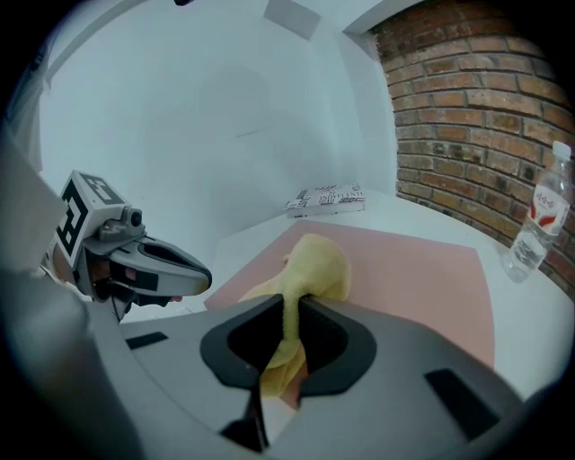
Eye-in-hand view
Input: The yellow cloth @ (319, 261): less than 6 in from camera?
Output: yep
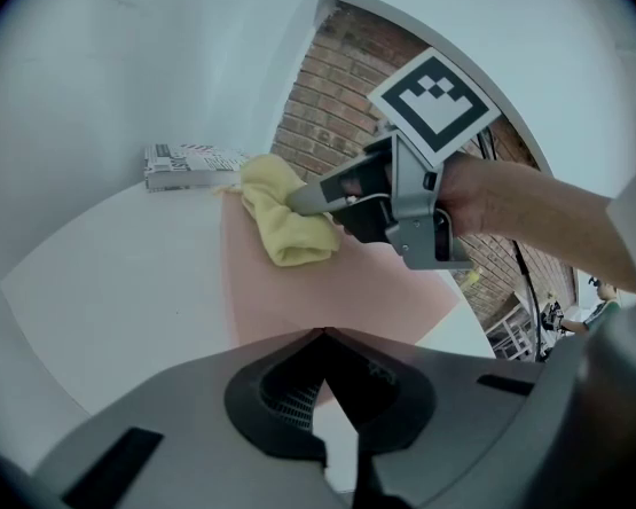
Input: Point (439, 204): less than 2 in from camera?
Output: nope
